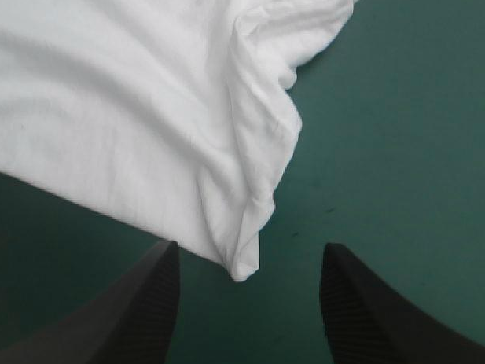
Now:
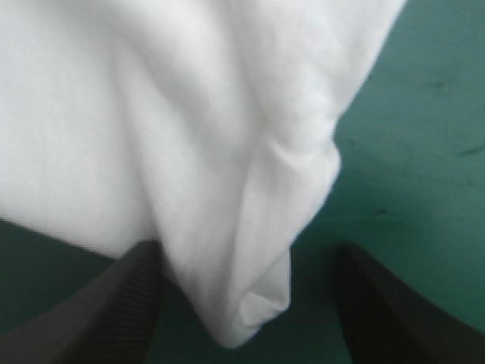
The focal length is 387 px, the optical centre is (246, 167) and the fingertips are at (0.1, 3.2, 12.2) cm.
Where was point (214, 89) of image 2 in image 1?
[233, 181]
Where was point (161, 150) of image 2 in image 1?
[213, 203]
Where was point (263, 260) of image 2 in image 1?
[248, 237]
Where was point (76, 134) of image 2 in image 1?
[178, 197]
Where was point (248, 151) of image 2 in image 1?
[245, 202]
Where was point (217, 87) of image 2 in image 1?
[234, 180]
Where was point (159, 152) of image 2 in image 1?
[212, 203]
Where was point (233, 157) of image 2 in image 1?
[238, 205]
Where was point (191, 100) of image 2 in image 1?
[225, 185]
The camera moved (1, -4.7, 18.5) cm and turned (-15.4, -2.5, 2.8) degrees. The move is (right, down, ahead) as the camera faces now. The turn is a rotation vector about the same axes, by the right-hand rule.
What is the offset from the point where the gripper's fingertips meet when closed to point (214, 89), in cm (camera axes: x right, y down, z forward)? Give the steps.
Match in image 1: (233, 181)
Lens distortion: small
Without the rotation = (233, 181) rotated by (15.4, 2.5, -2.8) degrees = (248, 76)
Shift in x = 248 - 214 = 34 px
Pixels from centre = 248 - 246 = 2 px
Depth = (focal length * move right - pixels from centre * move ahead) / shift = (387 * 1 - 2 * 18.5) / 34 = (387 - 37) / 34 = 350 / 34 = 10.3 cm
Right of the camera = (x - centre x) * depth / focal length = (214 - 246) * 10.3 / 387 = -0.9 cm
Down from the camera = (y - centre y) * depth / focal length = (89 - 167) * 10.3 / 387 = -2.1 cm
Offset = (right, down, depth) - fingertips = (-0.9, -2.1, 10.3) - (0.1, 3.2, 12.2) = (-1.0, -5.3, -1.9) cm
If I closed now, would that point be between the fingertips? no
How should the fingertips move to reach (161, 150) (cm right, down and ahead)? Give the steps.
Match in image 1: (213, 203)
Lens distortion: small
Without the rotation = (213, 203) rotated by (15.4, 2.5, -2.8) degrees = (229, 99)
Shift in x = 229 - 161 = 68 px
Pixels from centre = 229 - 246 = -17 px
Depth = (focal length * move right - pixels from centre * move ahead) / shift = (387 * 1 - (-17) * 18.5) / 68 = (387 - (-314.5)) / 68 = 701.5 / 68 = 10.3 cm
Right of the camera = (x - centre x) * depth / focal length = (161 - 246) * 10.3 / 387 = -2.3 cm
Down from the camera = (y - centre y) * depth / focal length = (150 - 167) * 10.3 / 387 = -0.5 cm
Offset = (right, down, depth) - fingertips = (-2.3, -0.5, 10.3) - (0.1, 3.2, 12.2) = (-2.4, -3.7, -1.9) cm
If I closed now, would that point be between the fingertips? no
